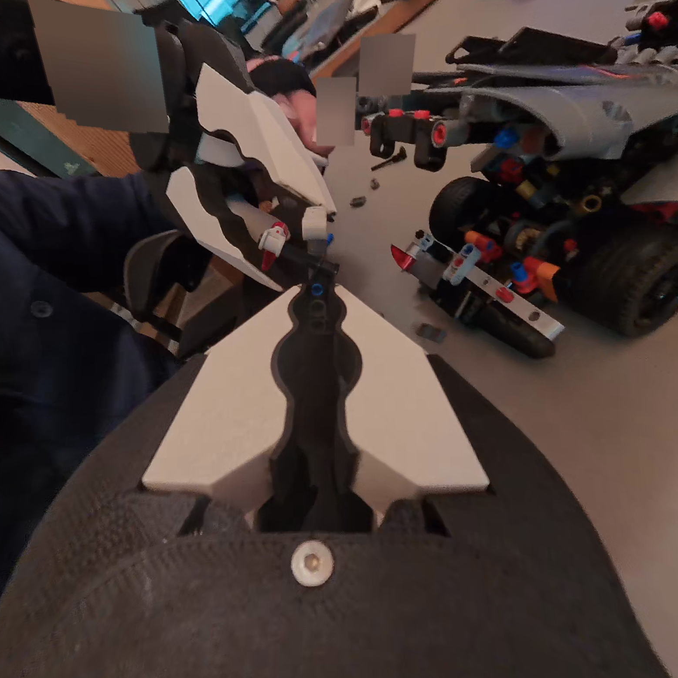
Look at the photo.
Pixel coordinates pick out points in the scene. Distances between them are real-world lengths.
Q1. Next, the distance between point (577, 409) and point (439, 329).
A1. 3.1 in.

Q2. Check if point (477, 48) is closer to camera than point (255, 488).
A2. No.

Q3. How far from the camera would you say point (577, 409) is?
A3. 6.3 in.

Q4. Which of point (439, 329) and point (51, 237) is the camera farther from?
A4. Point (51, 237).

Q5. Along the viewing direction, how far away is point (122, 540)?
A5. 2.2 in.

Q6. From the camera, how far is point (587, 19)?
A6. 11.9 in.

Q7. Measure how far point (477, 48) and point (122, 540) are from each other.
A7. 7.1 in.

